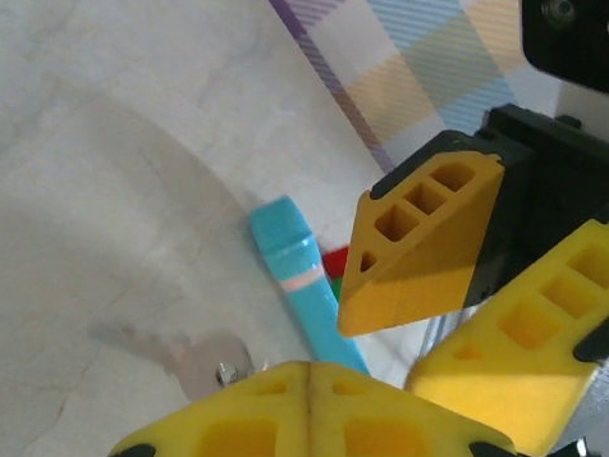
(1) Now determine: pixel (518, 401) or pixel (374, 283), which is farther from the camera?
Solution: Pixel (374, 283) is further away.
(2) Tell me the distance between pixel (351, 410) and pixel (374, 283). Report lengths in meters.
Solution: roughly 0.063 m
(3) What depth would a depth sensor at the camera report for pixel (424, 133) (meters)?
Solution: Close to 0.649 m.
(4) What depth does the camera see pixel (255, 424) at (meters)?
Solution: The camera is 0.072 m from pixel (255, 424).
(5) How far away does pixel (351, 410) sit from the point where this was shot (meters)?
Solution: 0.073 m from the camera.
